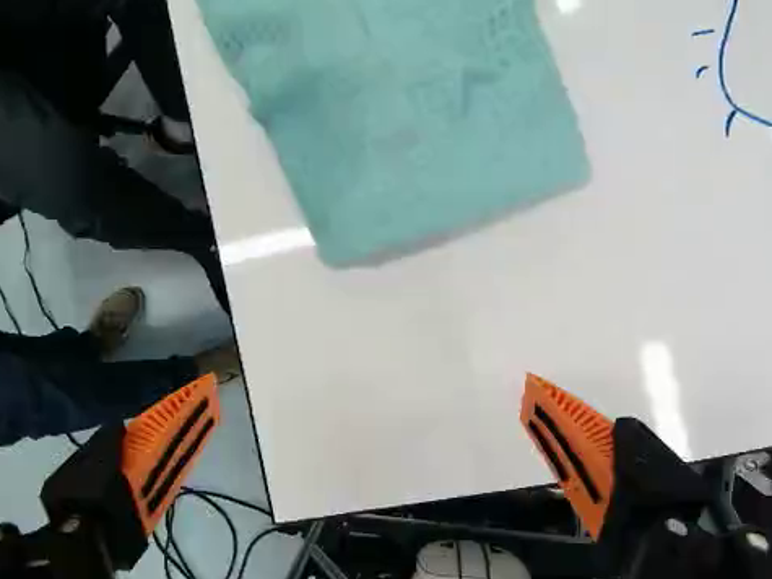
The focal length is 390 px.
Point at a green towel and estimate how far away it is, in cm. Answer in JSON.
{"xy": [372, 23], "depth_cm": 21.3}
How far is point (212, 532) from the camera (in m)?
1.083
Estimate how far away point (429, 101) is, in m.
0.213
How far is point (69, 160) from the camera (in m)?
0.522
